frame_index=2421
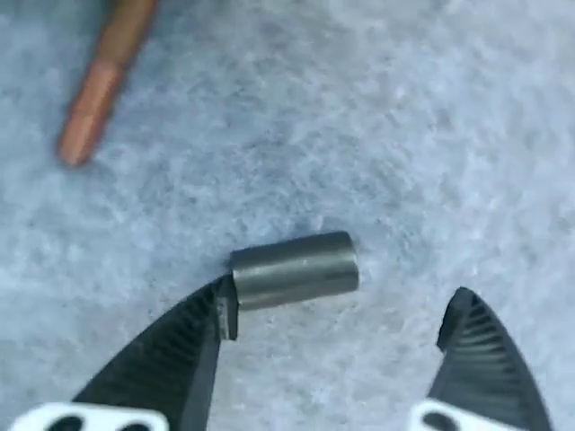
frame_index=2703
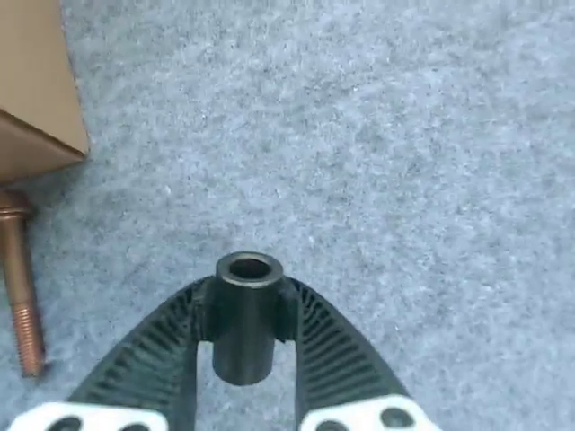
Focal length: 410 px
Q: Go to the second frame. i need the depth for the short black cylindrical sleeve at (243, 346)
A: Approx. 11 centimeters.
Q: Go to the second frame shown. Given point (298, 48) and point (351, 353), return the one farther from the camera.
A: Point (298, 48).
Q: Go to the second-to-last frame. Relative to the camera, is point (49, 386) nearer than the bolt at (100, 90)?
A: Nope.
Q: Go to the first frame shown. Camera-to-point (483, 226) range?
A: Approx. 12 centimeters.
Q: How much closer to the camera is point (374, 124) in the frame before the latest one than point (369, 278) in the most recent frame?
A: 4 centimeters.
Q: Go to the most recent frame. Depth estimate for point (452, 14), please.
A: Approx. 17 centimeters.
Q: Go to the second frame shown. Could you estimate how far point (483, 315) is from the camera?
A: Approx. 15 centimeters.
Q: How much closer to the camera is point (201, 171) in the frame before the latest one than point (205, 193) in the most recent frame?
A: 5 centimeters.
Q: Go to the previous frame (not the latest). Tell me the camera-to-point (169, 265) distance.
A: Approx. 12 centimeters.
